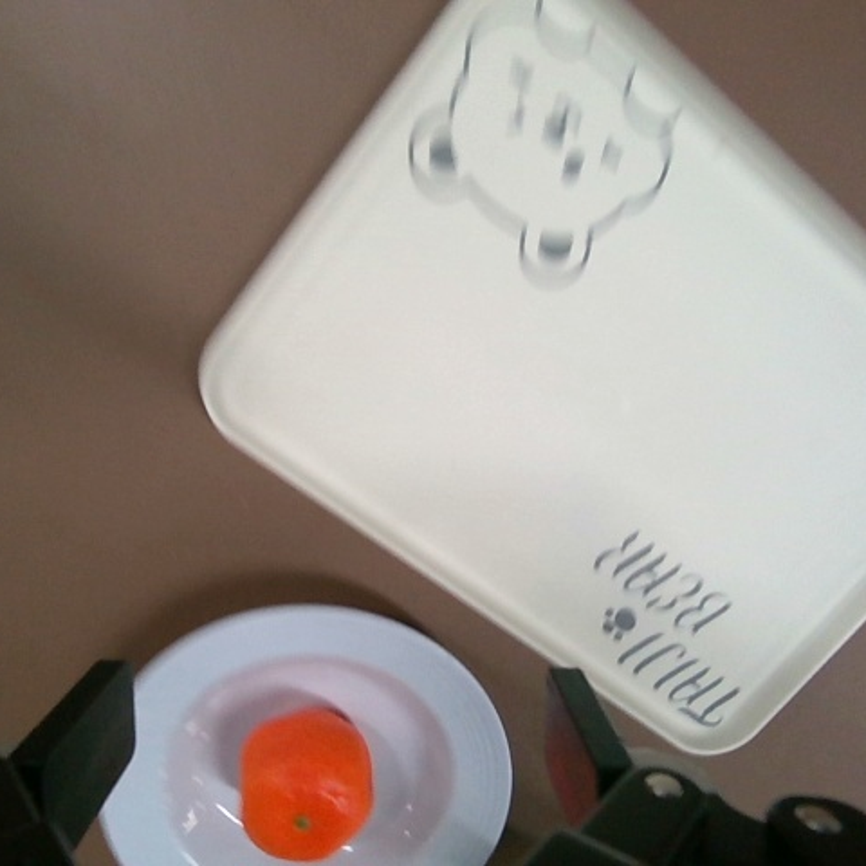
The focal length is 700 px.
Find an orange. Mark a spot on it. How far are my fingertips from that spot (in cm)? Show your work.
Where the fingertips would meet: pixel (340, 705), depth ~ 16.4 cm
Orange: pixel (309, 798), depth ~ 34.9 cm
Forward = object depth - fingertip depth = 34.9 - 16.4 = 18.5 cm
Right of the fingertips ~ -2.7 cm
Down from the fingertips ~ 11.7 cm
Straight-line distance = sqrt(forward**2 + right**2 + down**2) = sqrt(18.5**2 + (-2.7)**2 + 11.7**2) = 22.1 cm
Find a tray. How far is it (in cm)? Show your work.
Pixel: (565, 341)
Edge pixels: (461, 599), (780, 155)
Span in pixels = sqrt((780 - 461)**2 + (599 - 155)**2) = 547 px
Physical span ~ 27.5 cm
Depth = focal length * physical span / span in pixels = 700 * 27.5 / 547 = 35.2 cm
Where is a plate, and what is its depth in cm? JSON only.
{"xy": [264, 663], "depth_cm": 36.4}
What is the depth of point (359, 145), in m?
0.325
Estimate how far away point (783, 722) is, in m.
0.413
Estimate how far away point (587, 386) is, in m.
0.357
